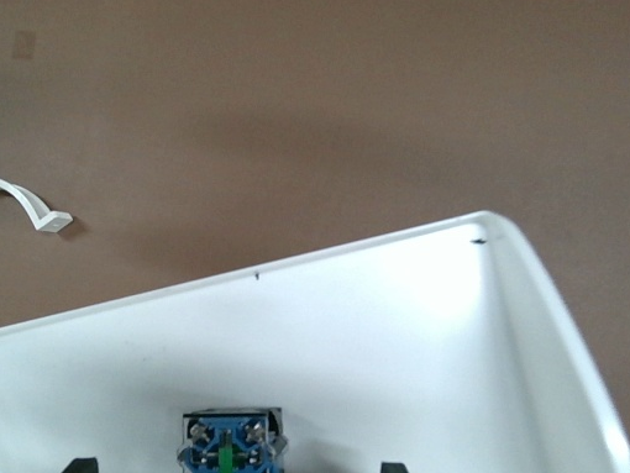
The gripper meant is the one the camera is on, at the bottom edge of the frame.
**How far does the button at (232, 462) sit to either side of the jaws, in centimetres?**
0.5 cm left

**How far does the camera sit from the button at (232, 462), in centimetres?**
17.6 cm

